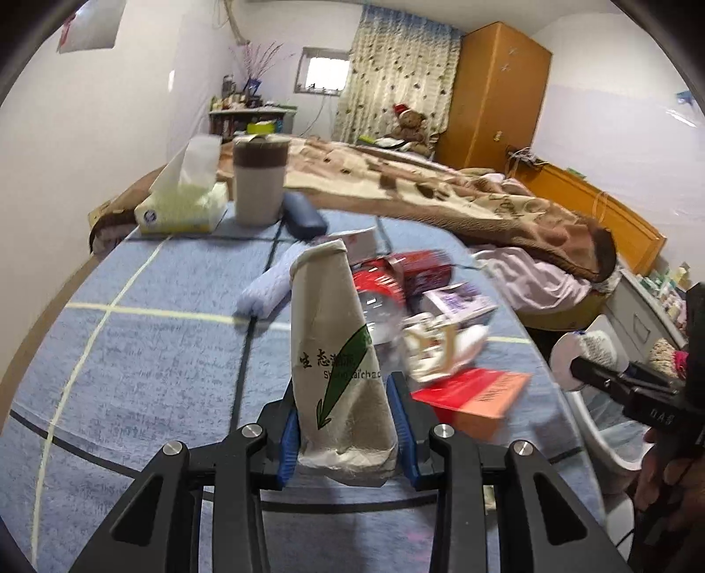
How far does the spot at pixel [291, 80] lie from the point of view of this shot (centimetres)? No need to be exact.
185 cm
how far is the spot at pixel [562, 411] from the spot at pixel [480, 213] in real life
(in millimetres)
822 mm
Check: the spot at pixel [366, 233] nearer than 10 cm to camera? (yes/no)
No
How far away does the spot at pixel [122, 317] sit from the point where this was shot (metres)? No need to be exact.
0.20 m
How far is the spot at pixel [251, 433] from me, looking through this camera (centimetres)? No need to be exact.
7 cm
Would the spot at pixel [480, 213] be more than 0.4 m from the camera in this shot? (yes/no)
Yes
